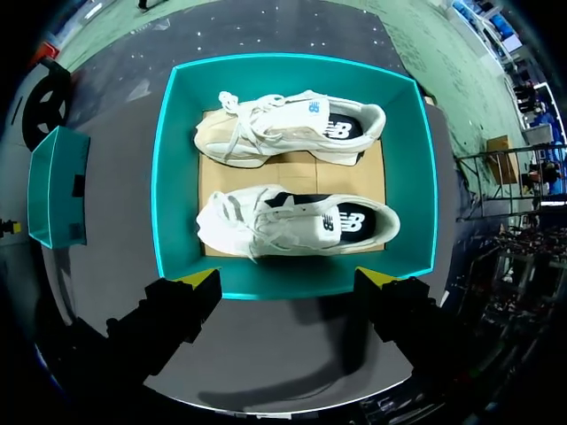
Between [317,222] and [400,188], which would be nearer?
[317,222]

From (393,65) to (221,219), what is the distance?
1986mm

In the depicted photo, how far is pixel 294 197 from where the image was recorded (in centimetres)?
25.2

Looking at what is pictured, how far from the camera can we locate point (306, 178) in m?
0.325

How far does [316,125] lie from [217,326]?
40.6 cm

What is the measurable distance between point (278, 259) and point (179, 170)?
208 millimetres

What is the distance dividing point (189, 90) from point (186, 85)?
1.5 centimetres

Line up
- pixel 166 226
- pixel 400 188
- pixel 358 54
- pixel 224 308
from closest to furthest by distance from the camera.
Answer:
pixel 166 226
pixel 400 188
pixel 224 308
pixel 358 54

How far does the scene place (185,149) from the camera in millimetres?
249

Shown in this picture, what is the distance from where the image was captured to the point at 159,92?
301 millimetres

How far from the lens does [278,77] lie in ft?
0.762

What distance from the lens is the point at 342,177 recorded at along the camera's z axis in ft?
1.082

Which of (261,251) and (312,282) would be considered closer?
(312,282)

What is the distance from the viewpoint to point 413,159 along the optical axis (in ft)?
0.811

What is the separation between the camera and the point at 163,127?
0.179 m

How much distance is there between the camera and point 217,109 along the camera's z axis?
1.002 feet

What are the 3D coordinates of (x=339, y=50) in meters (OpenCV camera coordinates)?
(0.420, -1.233, 1.100)

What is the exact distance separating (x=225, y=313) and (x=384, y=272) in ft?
0.990

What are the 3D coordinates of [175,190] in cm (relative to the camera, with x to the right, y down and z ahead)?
(-15.3, -1.8, 22.5)

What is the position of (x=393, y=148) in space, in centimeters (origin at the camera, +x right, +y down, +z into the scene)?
(19.7, -10.3, 29.8)

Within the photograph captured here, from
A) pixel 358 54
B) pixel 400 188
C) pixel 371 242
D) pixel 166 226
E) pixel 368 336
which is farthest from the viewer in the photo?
pixel 358 54

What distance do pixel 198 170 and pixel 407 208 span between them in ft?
1.214

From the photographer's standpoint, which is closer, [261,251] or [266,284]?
[266,284]
